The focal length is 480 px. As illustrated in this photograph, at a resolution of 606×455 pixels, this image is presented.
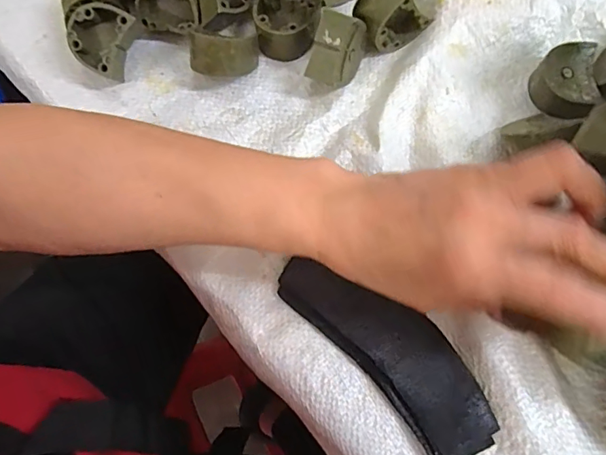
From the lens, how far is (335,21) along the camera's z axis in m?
0.303

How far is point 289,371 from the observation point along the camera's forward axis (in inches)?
11.32

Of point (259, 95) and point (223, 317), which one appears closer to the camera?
point (223, 317)

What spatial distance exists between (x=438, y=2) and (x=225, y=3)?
155 millimetres

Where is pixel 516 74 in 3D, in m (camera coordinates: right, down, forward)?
(0.150, -0.108, 0.334)

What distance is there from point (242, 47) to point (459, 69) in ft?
0.485

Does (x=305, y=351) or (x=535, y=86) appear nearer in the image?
(x=305, y=351)

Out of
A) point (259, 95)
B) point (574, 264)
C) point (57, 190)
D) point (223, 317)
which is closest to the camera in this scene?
point (574, 264)

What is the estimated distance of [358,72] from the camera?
34.7 centimetres

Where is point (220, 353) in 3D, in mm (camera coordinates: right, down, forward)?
(-130, 201, 769)

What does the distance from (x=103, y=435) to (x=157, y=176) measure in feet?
0.666

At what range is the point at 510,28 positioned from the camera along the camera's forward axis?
0.329 metres

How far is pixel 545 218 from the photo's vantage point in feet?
0.667

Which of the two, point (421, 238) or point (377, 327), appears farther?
point (377, 327)

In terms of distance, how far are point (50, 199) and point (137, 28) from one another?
167 mm

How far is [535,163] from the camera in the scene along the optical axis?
0.207 meters

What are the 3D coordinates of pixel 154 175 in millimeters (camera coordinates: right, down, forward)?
(-68, -24, 222)

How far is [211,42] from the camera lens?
0.312 meters

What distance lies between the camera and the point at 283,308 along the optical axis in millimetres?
295

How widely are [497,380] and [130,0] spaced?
13.63 inches

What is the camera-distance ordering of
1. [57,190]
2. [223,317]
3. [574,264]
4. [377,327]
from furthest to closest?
[223,317], [377,327], [57,190], [574,264]

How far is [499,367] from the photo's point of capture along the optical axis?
268 mm

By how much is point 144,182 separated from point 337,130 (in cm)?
15.6
